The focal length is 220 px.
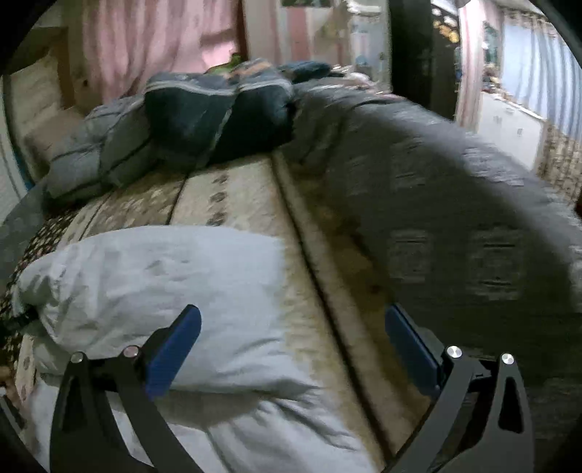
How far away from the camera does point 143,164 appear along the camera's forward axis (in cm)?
73.4

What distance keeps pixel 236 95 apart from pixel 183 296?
2.373 feet

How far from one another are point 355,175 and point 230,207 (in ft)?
0.99

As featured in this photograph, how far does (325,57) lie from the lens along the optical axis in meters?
1.34

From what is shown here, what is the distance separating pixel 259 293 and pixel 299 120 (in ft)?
1.98

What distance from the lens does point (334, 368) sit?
240 millimetres

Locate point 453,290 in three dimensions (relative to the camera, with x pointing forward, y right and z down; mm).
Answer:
(190, 173, 54)

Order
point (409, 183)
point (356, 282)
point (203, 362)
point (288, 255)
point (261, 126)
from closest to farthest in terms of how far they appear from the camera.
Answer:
1. point (203, 362)
2. point (409, 183)
3. point (356, 282)
4. point (288, 255)
5. point (261, 126)

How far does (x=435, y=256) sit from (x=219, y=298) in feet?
0.79

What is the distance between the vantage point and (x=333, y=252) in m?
0.37

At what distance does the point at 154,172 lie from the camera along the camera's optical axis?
772 millimetres

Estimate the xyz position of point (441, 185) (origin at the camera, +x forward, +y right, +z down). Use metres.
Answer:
(0.211, 0.173, -0.063)

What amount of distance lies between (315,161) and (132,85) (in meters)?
1.60

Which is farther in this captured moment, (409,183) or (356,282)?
(356,282)

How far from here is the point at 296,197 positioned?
1.675 feet

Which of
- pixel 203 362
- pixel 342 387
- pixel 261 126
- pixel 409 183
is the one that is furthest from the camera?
pixel 261 126

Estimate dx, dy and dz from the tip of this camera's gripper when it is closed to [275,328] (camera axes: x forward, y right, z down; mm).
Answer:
(98, -18, 57)

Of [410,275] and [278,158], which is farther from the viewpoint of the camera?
[278,158]

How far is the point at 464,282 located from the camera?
0.18 metres

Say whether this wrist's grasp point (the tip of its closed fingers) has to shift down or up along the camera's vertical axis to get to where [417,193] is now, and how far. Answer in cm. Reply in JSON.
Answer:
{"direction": "up", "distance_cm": 9.6}

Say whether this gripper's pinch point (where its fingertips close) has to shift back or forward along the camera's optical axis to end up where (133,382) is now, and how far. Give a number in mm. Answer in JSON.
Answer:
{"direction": "back", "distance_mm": 80}

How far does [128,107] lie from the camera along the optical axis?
70.0 cm

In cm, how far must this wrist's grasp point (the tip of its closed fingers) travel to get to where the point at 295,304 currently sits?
19.6

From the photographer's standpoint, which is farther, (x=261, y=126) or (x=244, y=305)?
(x=261, y=126)

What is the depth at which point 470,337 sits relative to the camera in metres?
0.16

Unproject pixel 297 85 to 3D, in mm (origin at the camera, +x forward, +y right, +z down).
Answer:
(757, 28, -624)

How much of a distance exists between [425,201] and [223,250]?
249mm
